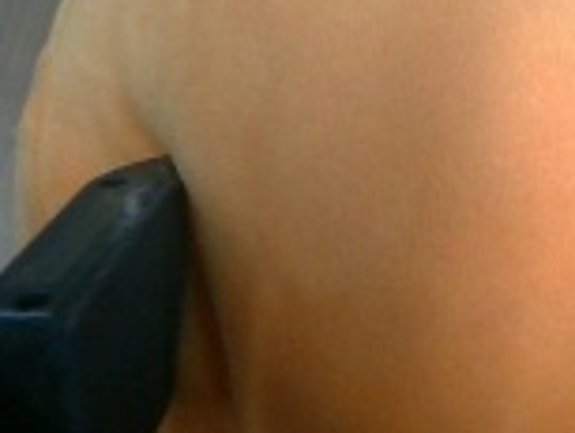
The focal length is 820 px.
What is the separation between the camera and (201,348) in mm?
95

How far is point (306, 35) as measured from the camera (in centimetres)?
8.3

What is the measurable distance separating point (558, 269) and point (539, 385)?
0.011 meters

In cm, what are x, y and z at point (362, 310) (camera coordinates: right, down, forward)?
(0.8, 0.9, 8.1)

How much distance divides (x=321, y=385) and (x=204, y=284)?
0.019 m

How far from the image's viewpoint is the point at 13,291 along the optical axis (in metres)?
0.074

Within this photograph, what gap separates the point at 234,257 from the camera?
0.292 feet

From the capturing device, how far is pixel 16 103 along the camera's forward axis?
0.205 meters

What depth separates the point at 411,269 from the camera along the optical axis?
0.079 meters

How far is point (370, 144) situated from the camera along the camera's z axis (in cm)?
8.0

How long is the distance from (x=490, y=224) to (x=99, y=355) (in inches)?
1.48

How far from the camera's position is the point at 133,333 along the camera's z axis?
3.24 inches

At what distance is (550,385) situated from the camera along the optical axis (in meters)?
0.076

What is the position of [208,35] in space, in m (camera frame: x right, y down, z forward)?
(-0.008, -0.020, 0.089)

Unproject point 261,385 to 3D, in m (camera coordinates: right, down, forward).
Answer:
(-0.002, 0.018, 0.088)

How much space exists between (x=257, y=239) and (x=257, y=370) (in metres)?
0.014

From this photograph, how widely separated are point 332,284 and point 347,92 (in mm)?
19
